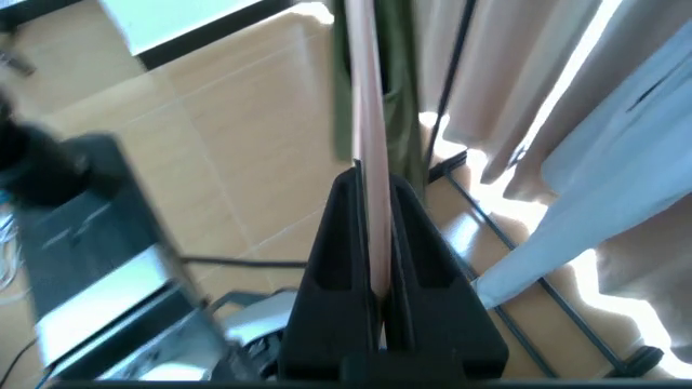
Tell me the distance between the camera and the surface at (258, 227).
approx. 118 centimeters
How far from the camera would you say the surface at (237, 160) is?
approx. 131 centimeters
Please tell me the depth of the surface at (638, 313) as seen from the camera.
approx. 90 centimeters
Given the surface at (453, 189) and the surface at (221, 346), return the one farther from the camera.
the surface at (453, 189)
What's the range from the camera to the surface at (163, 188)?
approx. 130 centimeters
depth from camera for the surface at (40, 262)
approx. 38 centimeters
